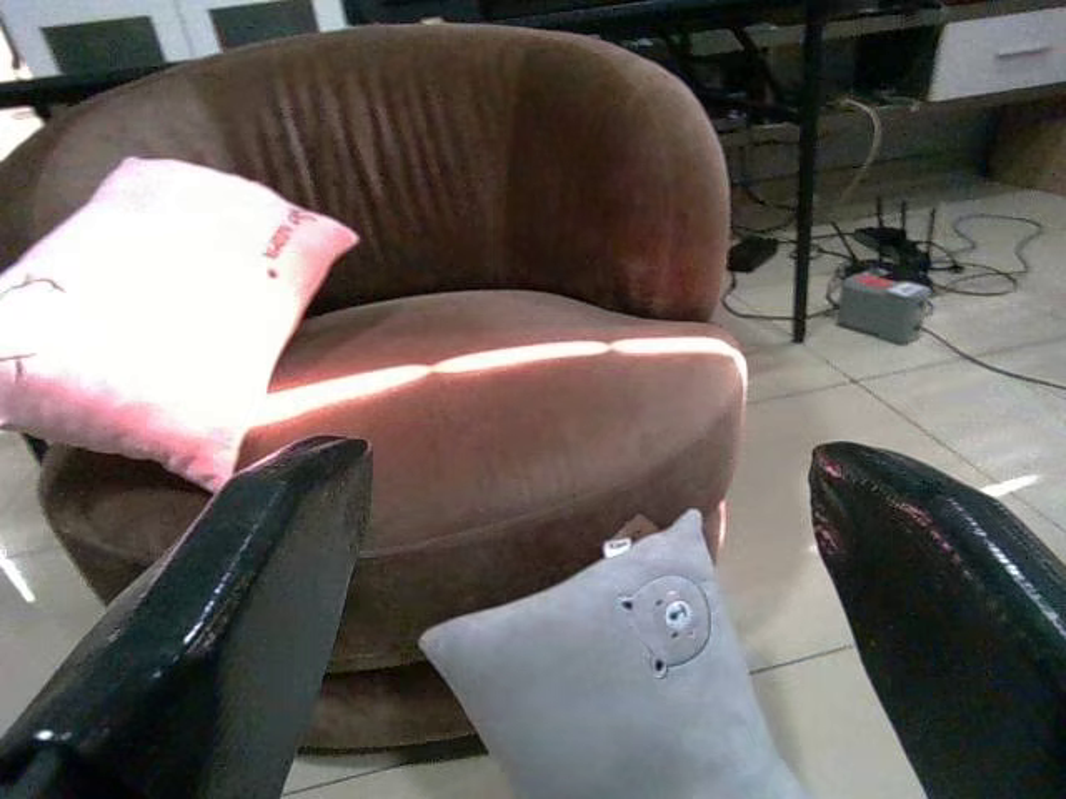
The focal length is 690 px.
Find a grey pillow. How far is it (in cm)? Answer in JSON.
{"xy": [625, 691], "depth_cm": 53.4}
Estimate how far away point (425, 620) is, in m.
0.600
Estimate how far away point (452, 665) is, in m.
0.564
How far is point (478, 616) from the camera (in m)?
0.583
